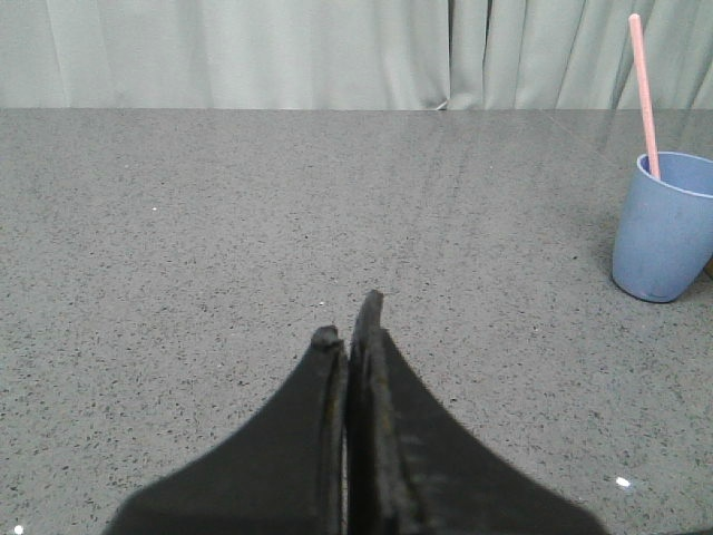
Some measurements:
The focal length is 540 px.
Q1. What's the depth to the surface at <452, 359>? No need to be exact.
A1. 38 centimetres or so.

Q2. What's the depth to the surface at <154, 456>? No need to be exact.
A2. 31 centimetres or so.

Q3. What's the depth to the surface at <150, 153>? No need to be exact.
A3. 64 centimetres or so.

Q4. What's the depth to the surface at <179, 496>? No need to be exact.
A4. 6 centimetres or so.

